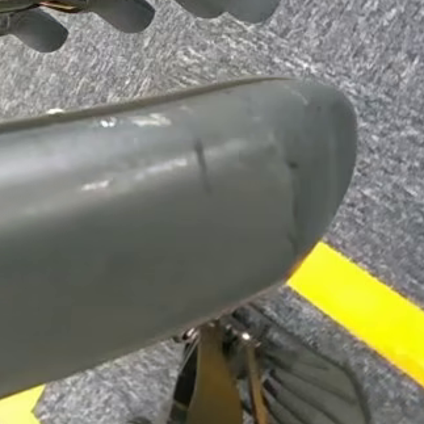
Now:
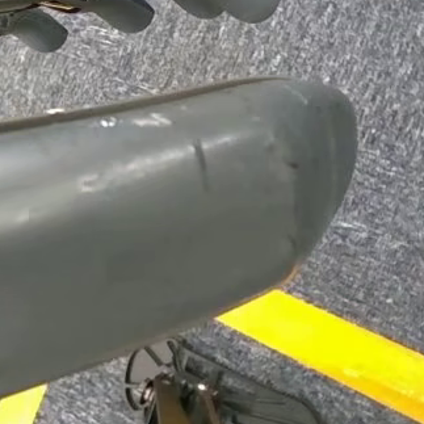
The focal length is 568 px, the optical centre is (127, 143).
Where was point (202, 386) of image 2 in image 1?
[247, 335]
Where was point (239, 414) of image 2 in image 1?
[279, 369]
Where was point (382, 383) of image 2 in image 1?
out of view
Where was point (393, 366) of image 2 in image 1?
out of view
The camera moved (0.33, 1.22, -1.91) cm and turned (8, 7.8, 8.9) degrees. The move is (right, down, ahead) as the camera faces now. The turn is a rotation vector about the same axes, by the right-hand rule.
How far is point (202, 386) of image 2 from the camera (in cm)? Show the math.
Match in image 1: (247, 335)
Lens distortion: small
Corrected for the turn = (247, 335) rotated by (-8, -7.8, -8.9) degrees = (208, 406)
Parallax in y = 406 - 386 = 20 px
Pixels from centre = 406 - 143 = 263 px
Depth = (focal length * move down - pixels from centre * move ahead) / parallax = (568 * 1.22 - 263 * (-1.91)) / 20 = (692.96 - (-502.33)) / 20 = 1195.29 / 20 = 59.8 cm
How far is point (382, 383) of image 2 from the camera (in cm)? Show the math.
Match in image 1: out of view, so can't triangulate
Depth by eye: about 57.4 cm
